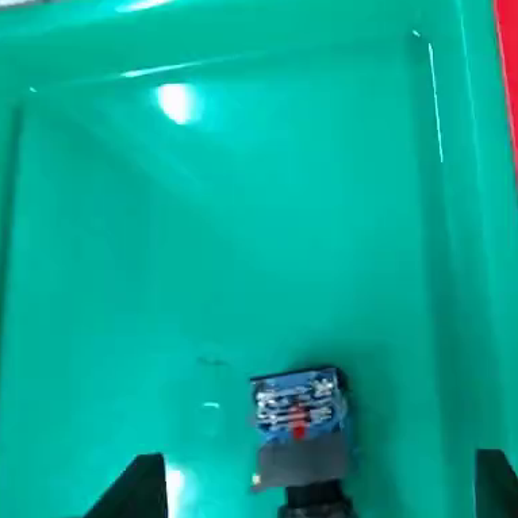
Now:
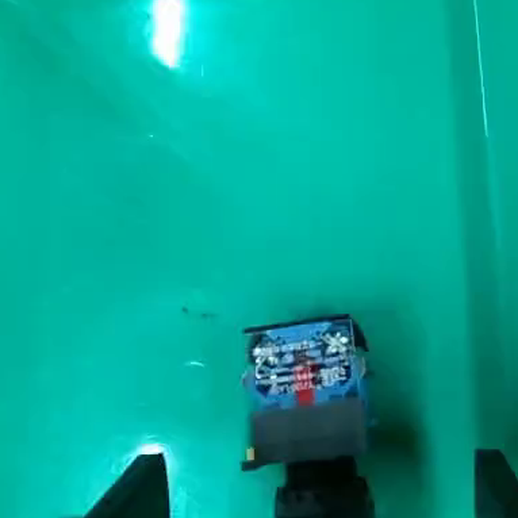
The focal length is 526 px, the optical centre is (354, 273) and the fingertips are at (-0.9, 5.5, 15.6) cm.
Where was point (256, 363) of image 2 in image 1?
[259, 405]
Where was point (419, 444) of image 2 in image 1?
[395, 469]
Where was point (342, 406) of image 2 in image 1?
[329, 439]
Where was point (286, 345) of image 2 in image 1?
[282, 391]
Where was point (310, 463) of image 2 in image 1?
[305, 486]
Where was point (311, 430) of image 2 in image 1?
[305, 459]
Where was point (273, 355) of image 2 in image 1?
[273, 398]
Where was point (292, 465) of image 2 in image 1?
[290, 488]
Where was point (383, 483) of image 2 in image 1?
[365, 501]
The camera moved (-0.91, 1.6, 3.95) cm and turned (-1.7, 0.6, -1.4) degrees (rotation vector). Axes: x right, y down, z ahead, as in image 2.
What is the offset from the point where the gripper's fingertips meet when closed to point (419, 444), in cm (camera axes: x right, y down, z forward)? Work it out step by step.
Match in image 1: (395, 469)
Lens distortion: small
Without the rotation = (395, 469) rotated by (1.7, -0.6, 1.4) degrees = (385, 452)
Parallax in x = 385 - 419 = -34 px
Pixels from centre = 385 - 354 = 31 px
Depth = (focal length · move right - pixels from centre · move ahead) / parallax = (526 · (-0.91) - 31 · 3.95) / (-34) = (-478.66 - 122.45) / (-34) = -601.11 / (-34) = 17.7 cm
Right of the camera = (x - centre x) · depth / focal length = (419 - 354) · 17.7 / 526 = 2.2 cm
Down from the camera = (y - centre y) · depth / focal length = (444 - 273) · 17.7 / 526 = 5.8 cm
Offset = (right, down, depth) - fingertips = (2.2, 5.8, 17.7) - (-0.9, 5.5, 15.6) = (3.1, 0.3, 2.1) cm
If I closed now, would that point be between the fingertips? no
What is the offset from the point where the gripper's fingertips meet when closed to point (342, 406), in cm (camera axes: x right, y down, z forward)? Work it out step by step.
Match in image 1: (329, 439)
Lens distortion: small
Without the rotation = (329, 439) rotated by (1.7, -0.6, 1.4) degrees = (320, 421)
Parallax in x = 320 - 342 = -22 px
Pixels from centre = 320 - 354 = -34 px
Depth = (focal length · move right - pixels from centre · move ahead) / parallax = (526 · (-0.91) - (-34) · 3.95) / (-22) = (-478.66 - (-134.3)) / (-22) = -344.36 / (-22) = 15.7 cm
Right of the camera = (x - centre x) · depth / focal length = (342 - 354) · 15.7 / 526 = -0.4 cm
Down from the camera = (y - centre y) · depth / focal length = (406 - 273) · 15.7 / 526 = 4.0 cm
Offset = (right, down, depth) - fingertips = (-0.4, 4.0, 15.7) - (-0.9, 5.5, 15.6) = (0.5, -1.5, 0.1) cm
If I closed now, would that point be between the fingertips? maybe
